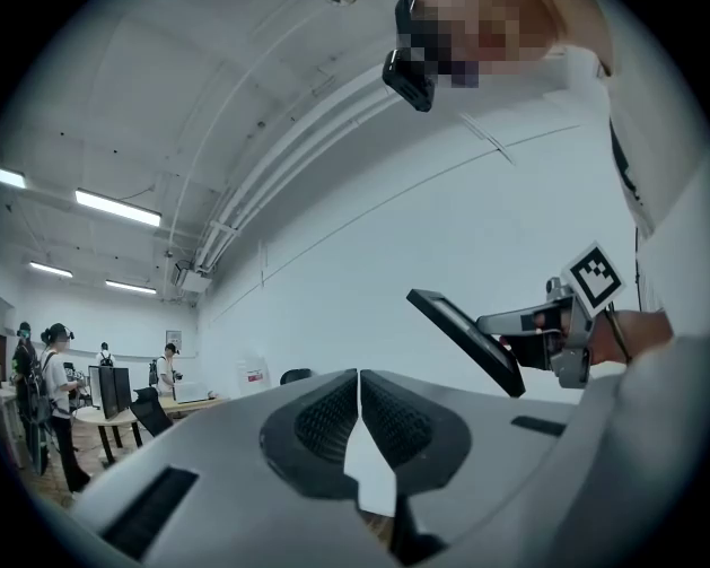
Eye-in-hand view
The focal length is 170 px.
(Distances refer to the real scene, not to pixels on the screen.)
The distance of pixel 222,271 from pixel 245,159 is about two hundred sixteen centimetres.
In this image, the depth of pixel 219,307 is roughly two hundred seventy-five centimetres.
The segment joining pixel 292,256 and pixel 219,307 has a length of two hundred thirty-eight centimetres.
